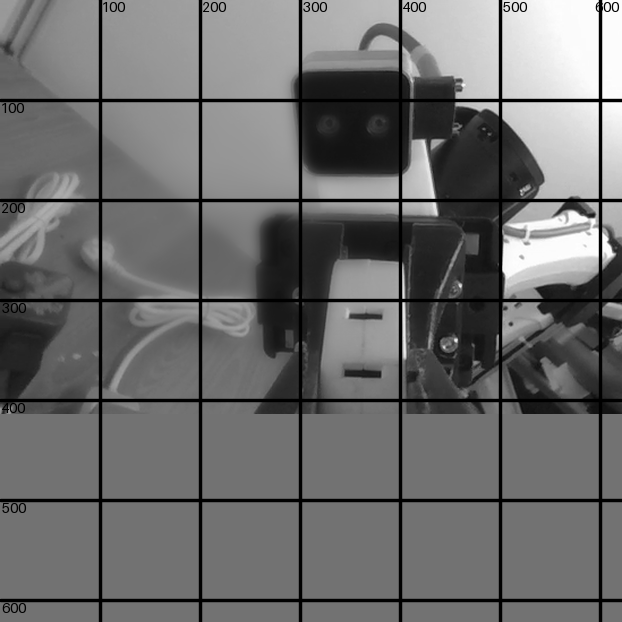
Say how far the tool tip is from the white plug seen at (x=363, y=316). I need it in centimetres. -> 1.4 cm
